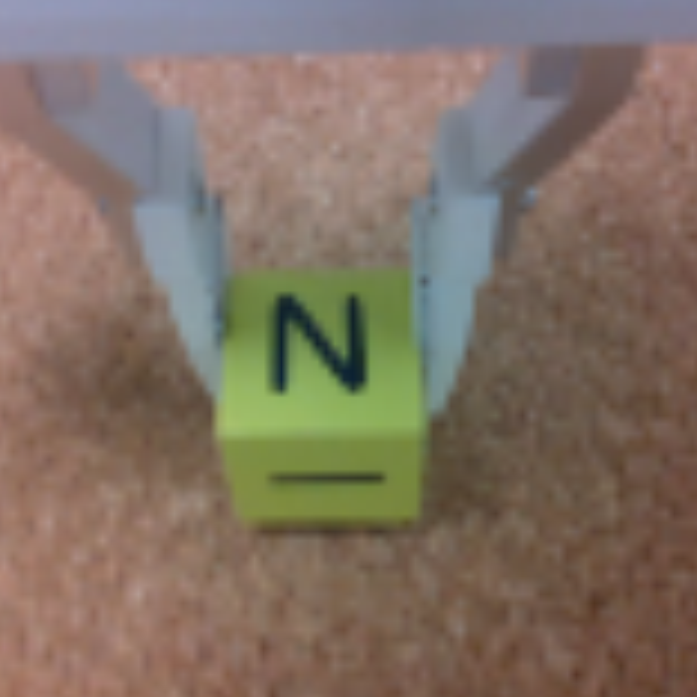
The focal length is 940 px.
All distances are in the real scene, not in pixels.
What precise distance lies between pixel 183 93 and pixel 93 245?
2.14 inches

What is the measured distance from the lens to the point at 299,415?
163 mm

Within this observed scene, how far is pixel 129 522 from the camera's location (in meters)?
0.186

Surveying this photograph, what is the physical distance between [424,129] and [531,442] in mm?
93

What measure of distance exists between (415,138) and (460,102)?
17 millimetres

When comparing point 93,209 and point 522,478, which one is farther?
point 93,209

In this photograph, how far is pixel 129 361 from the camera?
0.680 ft

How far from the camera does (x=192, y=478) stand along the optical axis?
19.1 cm

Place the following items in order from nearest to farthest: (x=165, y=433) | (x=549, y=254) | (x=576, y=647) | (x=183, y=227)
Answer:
(x=183, y=227), (x=576, y=647), (x=165, y=433), (x=549, y=254)

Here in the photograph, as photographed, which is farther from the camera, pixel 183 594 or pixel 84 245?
pixel 84 245

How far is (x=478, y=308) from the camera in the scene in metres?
0.210

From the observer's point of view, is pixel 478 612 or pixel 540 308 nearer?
pixel 478 612

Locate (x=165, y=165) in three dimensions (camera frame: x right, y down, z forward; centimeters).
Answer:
(-2.7, -2.8, 14.2)

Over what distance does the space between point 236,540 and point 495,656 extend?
0.175ft

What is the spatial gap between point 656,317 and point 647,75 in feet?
0.254

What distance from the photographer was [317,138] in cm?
24.2

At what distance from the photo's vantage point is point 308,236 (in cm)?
22.4

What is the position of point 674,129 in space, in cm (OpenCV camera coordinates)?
(8.1, -5.5, 23.7)

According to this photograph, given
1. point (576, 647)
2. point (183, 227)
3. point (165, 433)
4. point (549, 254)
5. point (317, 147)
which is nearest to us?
point (183, 227)

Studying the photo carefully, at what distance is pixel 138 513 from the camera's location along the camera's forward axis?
0.187m

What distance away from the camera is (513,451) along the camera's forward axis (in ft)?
0.624

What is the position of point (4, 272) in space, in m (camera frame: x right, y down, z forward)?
(-0.081, -0.018, 0.223)

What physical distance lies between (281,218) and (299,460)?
0.258 ft
